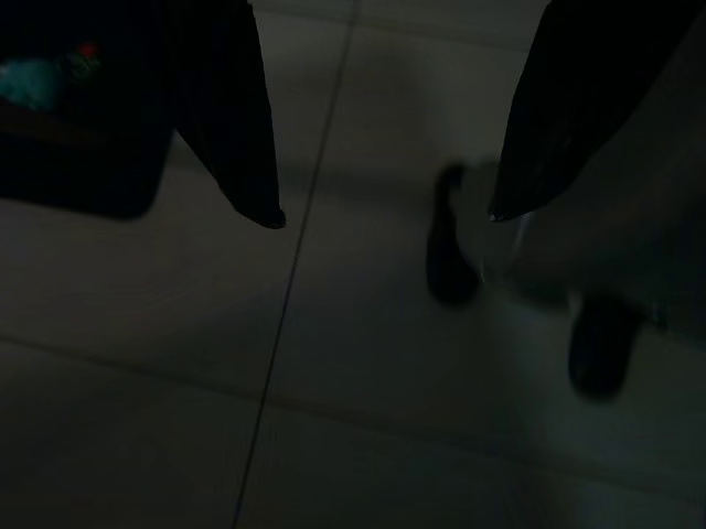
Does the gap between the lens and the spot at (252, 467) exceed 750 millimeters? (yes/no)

No

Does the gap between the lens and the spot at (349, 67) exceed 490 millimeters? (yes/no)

Yes

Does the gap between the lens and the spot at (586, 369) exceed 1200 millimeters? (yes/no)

No

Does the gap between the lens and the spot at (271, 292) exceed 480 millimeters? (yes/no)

Yes

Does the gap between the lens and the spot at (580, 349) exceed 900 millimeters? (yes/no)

No

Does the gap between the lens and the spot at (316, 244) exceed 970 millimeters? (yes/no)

No

